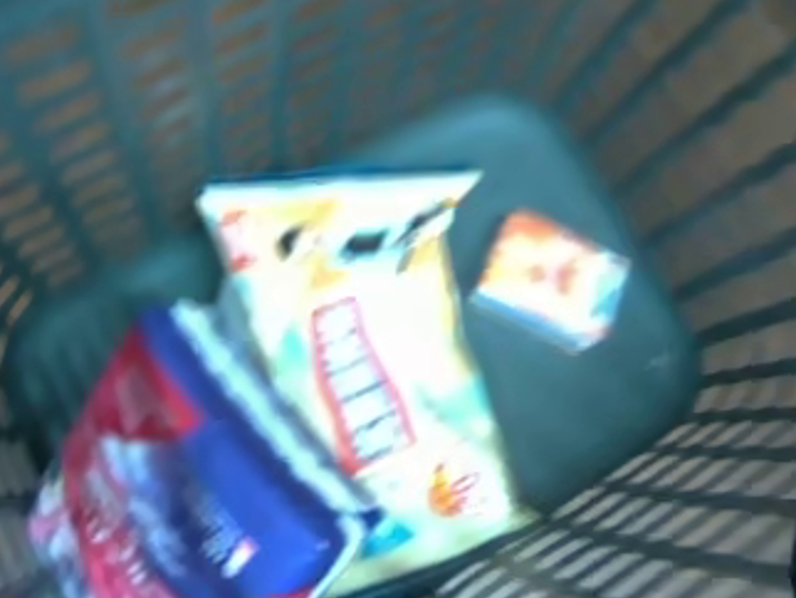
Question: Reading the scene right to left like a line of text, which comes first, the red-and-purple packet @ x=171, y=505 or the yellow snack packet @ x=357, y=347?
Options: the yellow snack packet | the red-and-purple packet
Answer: the yellow snack packet

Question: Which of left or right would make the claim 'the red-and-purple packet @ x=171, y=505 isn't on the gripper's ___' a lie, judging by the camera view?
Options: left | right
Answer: left

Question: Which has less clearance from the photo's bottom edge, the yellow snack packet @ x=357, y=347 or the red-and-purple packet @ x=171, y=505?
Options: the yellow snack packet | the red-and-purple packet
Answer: the red-and-purple packet

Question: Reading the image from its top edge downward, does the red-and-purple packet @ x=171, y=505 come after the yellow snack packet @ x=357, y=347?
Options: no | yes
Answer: yes

